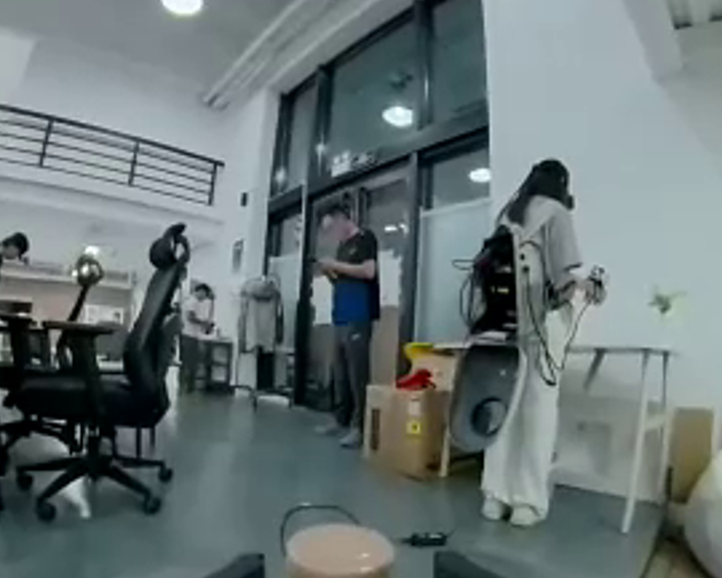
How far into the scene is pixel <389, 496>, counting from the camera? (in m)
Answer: 1.683
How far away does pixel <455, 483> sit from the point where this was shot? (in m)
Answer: 1.911
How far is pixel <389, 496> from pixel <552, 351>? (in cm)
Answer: 97.0
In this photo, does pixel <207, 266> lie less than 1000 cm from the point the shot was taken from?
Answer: yes
